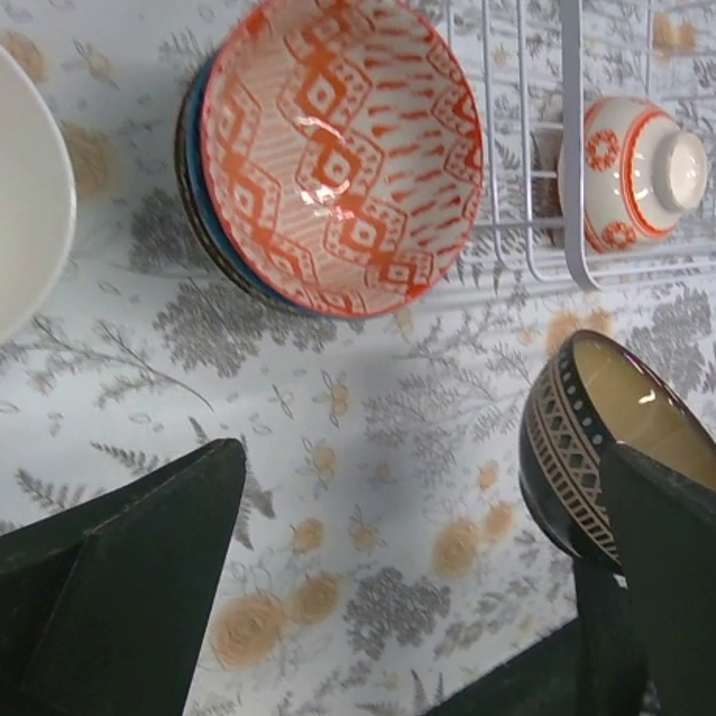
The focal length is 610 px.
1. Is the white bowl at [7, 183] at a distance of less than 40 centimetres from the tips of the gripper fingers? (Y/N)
Y.
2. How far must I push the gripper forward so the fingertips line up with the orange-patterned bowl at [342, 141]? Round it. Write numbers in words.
Seventeen centimetres.
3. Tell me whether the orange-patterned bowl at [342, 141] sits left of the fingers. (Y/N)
Y.
